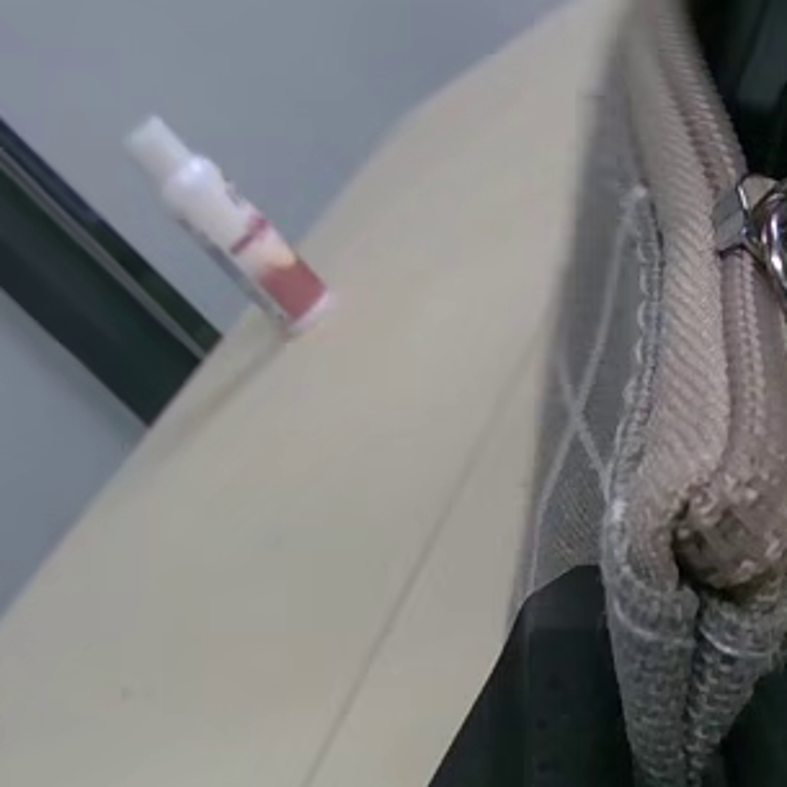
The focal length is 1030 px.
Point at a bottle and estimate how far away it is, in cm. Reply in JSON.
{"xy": [243, 243], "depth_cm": 58.5}
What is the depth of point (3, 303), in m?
0.937
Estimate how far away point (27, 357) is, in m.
0.949
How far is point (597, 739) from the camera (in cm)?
6.8
